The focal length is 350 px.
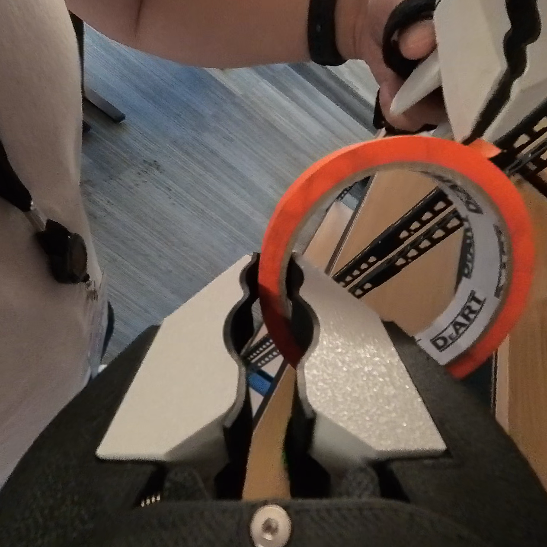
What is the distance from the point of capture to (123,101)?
1907mm

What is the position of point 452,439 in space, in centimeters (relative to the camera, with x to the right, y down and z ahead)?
(3.4, 3.2, 6.5)

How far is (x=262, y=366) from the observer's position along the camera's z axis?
1.252 meters

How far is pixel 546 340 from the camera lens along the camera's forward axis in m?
0.304

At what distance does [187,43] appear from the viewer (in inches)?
11.83

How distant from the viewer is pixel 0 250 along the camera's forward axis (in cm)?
17.1

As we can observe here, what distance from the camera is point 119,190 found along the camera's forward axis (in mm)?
1614

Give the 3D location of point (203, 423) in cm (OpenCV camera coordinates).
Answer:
(-1.4, 3.0, 6.8)

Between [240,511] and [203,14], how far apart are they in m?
0.334

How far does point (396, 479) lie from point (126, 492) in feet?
0.150

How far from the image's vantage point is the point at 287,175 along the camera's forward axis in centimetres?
220.5

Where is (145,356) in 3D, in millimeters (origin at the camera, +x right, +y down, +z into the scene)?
(-31, 21, 85)

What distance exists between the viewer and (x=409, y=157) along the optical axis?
0.107 metres

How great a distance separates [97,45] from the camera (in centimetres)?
203.9

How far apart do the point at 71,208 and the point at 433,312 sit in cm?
92.9
